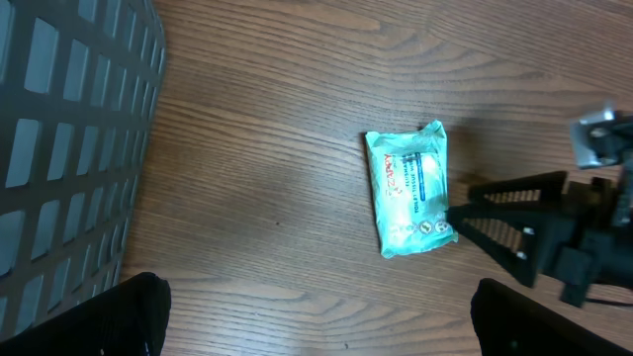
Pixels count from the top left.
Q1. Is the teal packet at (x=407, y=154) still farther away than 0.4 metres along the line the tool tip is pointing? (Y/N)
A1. N

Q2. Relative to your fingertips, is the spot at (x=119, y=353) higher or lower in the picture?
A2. lower

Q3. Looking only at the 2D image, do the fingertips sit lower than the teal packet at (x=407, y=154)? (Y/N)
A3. Y

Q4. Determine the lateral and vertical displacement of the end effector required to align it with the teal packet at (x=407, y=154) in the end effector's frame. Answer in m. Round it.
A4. 0.09 right; 0.04 down

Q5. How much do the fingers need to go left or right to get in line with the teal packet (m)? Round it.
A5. 0.09 right

